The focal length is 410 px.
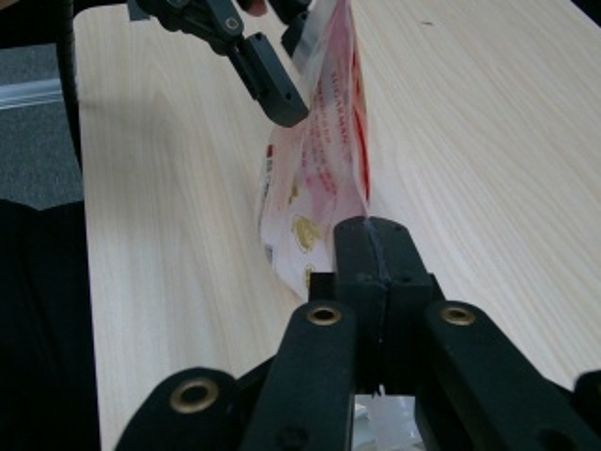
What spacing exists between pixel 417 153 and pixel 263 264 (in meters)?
0.17

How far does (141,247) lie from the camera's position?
0.31 m

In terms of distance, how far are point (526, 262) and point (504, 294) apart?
3.6 centimetres

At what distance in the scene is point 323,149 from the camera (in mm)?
143

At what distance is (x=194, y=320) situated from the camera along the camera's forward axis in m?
0.28

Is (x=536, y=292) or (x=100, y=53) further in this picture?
(x=100, y=53)

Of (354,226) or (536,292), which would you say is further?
(536,292)

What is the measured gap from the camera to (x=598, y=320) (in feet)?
0.93

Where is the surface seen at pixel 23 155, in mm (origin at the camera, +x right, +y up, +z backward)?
(-707, 181, -1098)

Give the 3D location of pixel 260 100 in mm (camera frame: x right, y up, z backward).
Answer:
(-17, 55, -183)

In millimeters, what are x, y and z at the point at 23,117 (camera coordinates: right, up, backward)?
(-747, 293, -1160)

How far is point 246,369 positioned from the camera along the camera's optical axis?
10.40 inches

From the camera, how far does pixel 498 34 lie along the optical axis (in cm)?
45.6

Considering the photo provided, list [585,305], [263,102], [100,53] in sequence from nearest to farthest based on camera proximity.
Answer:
[263,102], [585,305], [100,53]

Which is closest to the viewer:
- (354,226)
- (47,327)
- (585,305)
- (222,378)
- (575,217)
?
(222,378)

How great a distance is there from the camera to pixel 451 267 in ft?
0.99

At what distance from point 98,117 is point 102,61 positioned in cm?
7.7

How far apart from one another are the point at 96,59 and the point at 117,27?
5.2 centimetres

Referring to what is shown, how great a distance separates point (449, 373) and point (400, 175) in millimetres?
300

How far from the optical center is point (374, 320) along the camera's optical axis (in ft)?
0.27

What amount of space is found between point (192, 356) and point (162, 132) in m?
0.20

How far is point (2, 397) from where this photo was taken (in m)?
0.30

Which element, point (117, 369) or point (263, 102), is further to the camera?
point (117, 369)
